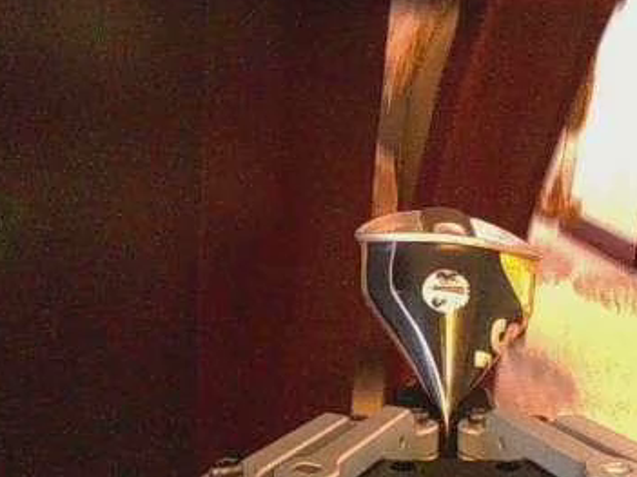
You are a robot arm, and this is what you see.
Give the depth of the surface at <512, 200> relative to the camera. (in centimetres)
Approximately 41.0 cm.
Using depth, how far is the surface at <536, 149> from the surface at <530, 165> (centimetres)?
Approximately 1.0 cm.
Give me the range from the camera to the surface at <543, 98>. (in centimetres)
Approximately 38.0 cm.
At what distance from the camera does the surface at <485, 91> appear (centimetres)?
Approximately 37.1 cm.
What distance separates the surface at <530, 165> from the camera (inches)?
Approximately 15.9 in.
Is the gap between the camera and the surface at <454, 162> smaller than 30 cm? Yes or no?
No.
